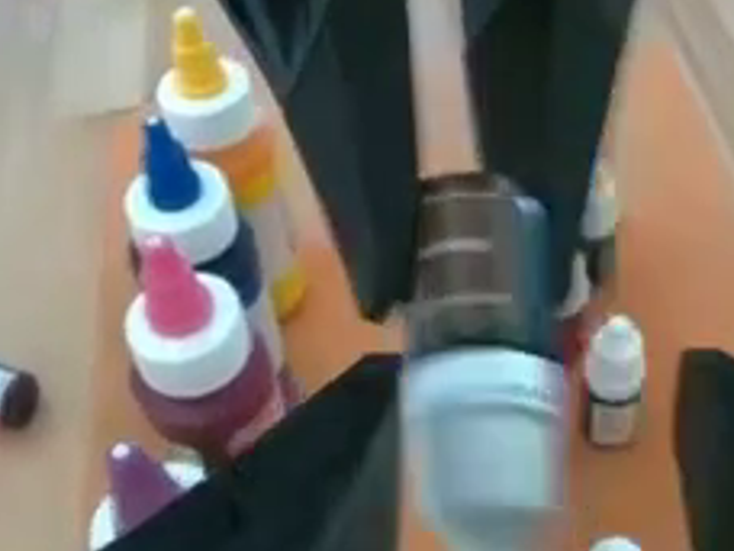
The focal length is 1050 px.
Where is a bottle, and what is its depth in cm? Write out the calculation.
Position in the image: (204, 385)
Opposite edges: (130, 381), (248, 321)
Apparent size = sqrt((248 - 130)**2 + (381 - 321)**2) = 132 px
Physical size ~ 3.1 cm
Distance from the camera = focal length * physical size / apparent size = 1050 * 3.1 / 132 = 24.7 cm
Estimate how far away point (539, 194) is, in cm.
13.6
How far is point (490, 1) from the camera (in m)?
0.167
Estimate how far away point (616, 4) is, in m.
0.143
